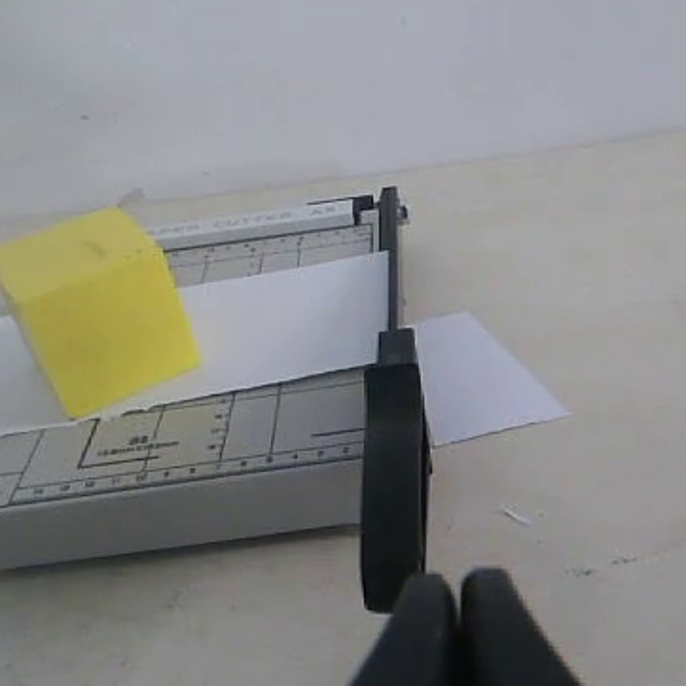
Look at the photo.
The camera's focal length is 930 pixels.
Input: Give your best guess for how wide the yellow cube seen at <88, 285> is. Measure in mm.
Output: 62 mm
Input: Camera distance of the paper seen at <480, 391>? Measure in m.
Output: Depth: 0.449 m.
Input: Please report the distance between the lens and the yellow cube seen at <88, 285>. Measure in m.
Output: About 0.381 m.
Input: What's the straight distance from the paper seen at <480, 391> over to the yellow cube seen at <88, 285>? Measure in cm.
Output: About 18.0 cm, straight-line.
